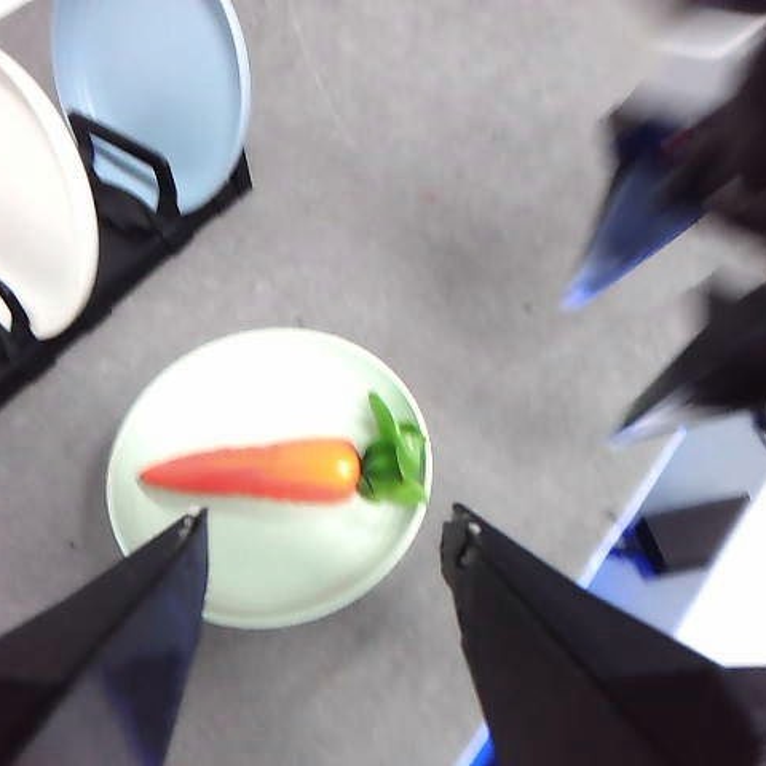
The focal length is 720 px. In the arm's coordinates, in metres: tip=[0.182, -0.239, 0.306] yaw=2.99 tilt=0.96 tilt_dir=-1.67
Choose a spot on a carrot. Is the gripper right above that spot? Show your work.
Carrot: pixel (300, 469)
Spot straight below the gripper: (374, 762)
Gap right in the image ≈ -0.036 m
Gap up in the image ≈ 0.148 m
Image right, in the arm's axes = (cos(yaw), sin(yaw)) = (cos(2.99), sin(2.99)) = (-0.989, 0.151)
Image up, in the arm's axes = (-sin(yaw), cos(yaw)) = (-0.151, -0.989)
Move = gap right × image right + gap up × image up = -0.036 × (-0.989, 0.151) + 0.148 × (-0.151, -0.989) = (0.013, -0.152) m
New position = tip + move = (0.182, -0.239) + (0.013, -0.152) = (0.195, -0.391) m
Distance to move = √(0.013² + (-0.152)²) = 0.153 m
Lined up (within 0.02 m)? 0.153 ≥ 0.02, so no
